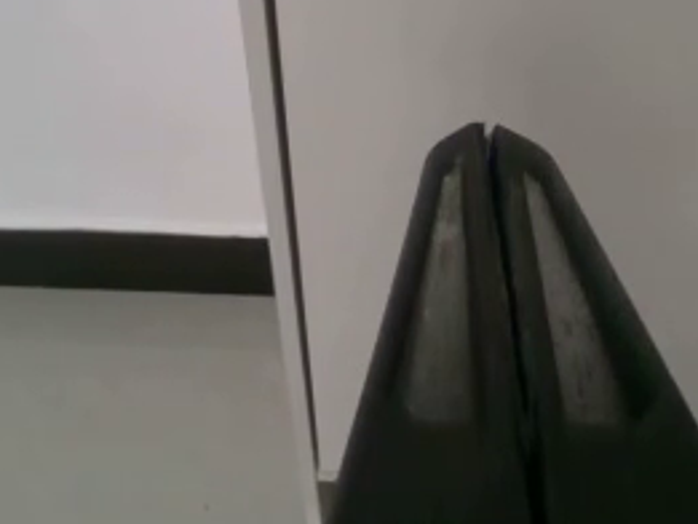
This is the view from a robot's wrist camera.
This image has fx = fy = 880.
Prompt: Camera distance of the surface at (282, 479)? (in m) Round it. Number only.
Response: 0.79

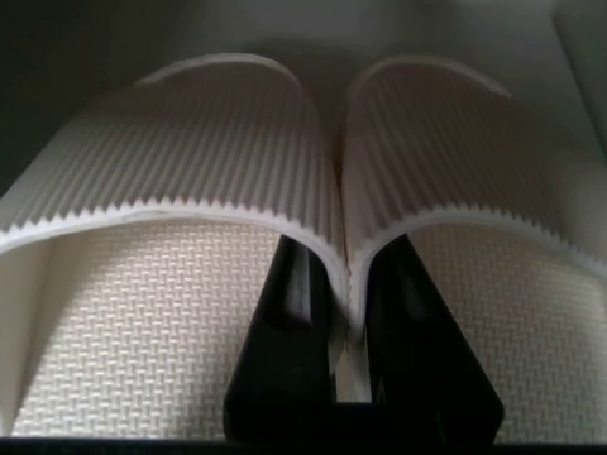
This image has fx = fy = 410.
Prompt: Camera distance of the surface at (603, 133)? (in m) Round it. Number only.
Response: 0.21

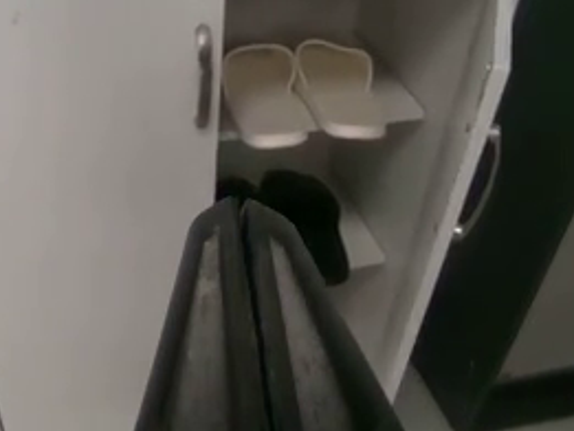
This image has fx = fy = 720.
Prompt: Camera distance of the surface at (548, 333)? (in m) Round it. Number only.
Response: 1.14

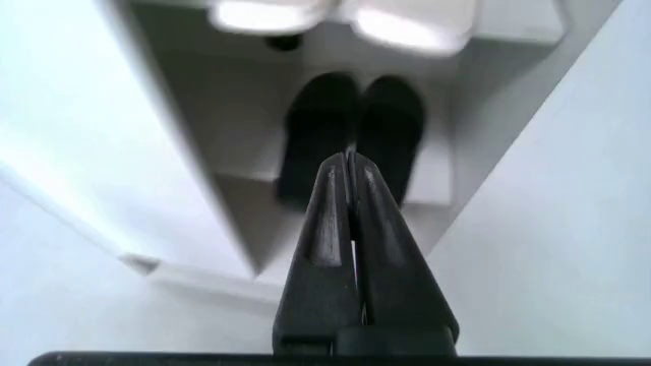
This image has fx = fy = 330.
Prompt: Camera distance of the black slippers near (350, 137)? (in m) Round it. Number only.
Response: 0.48

